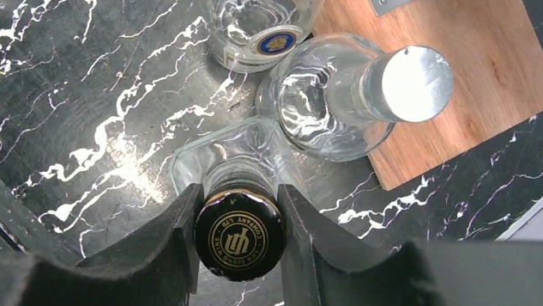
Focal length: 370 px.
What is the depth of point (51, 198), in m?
0.38
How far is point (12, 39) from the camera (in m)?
0.37
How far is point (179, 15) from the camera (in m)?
0.38
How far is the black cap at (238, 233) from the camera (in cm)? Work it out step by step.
Actual span ≈ 3.1 cm
Edge pixels: (227, 185), (250, 278)
Span in pixels = sqrt((250 - 227)^2 + (278 - 185)^2) = 96 px
Depth = focal length * actual span / span in pixels = 370 * 3.1 / 96 = 11.9 cm
